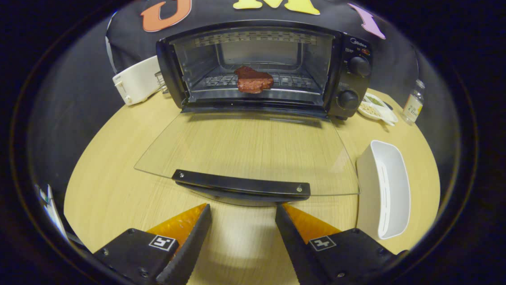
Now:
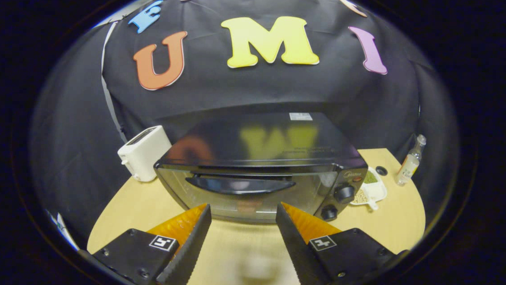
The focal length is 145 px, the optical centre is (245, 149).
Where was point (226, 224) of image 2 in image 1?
[225, 114]
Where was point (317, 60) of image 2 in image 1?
[317, 12]
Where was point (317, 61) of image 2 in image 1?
[316, 12]
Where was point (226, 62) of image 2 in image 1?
[231, 5]
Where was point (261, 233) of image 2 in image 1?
[269, 121]
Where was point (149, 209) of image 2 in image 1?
[135, 124]
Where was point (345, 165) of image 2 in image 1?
[343, 34]
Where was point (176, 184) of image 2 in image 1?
[176, 59]
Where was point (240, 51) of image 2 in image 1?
out of view
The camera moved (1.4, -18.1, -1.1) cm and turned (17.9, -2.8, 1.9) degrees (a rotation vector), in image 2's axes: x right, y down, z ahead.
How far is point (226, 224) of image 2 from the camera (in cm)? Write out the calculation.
In image 1: (225, 114)
Lens distortion: too large to triangulate
Estimated depth ≈ 29.0 cm
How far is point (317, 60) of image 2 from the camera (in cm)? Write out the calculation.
In image 1: (317, 12)
Lens distortion: too large to triangulate
Estimated depth ≈ 41.2 cm
